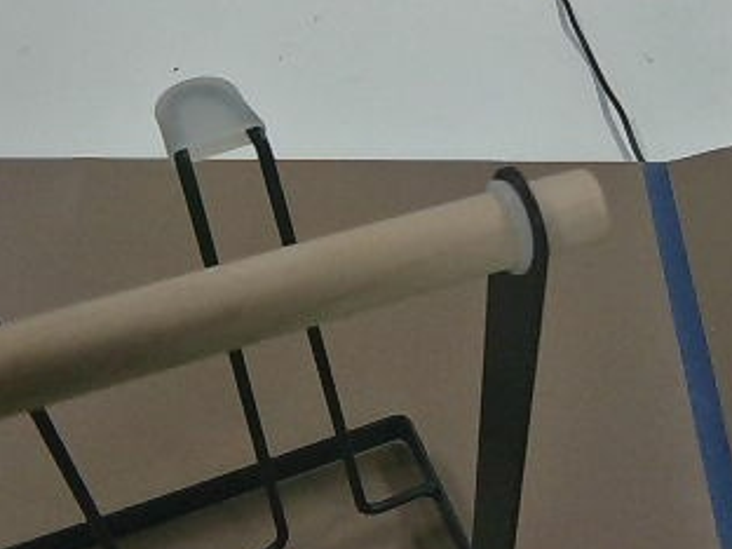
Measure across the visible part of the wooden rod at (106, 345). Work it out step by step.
Real size ≈ 1.4 cm
Opposite edges: (93, 299), (117, 383)
Size in pixels = √((117 - 93)² + (383 - 299)²) = 87 px
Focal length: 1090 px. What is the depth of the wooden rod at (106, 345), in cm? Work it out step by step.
Distance from the camera = focal length · real size / size in pixels = 1090 · 1.4 / 87 = 17.5 cm
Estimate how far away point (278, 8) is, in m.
0.69
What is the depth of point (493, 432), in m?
0.24
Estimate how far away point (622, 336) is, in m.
0.39
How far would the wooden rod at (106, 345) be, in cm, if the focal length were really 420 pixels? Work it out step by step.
Distance from the camera = focal length · real size / size in pixels = 420 · 1.4 / 87 = 6.8 cm
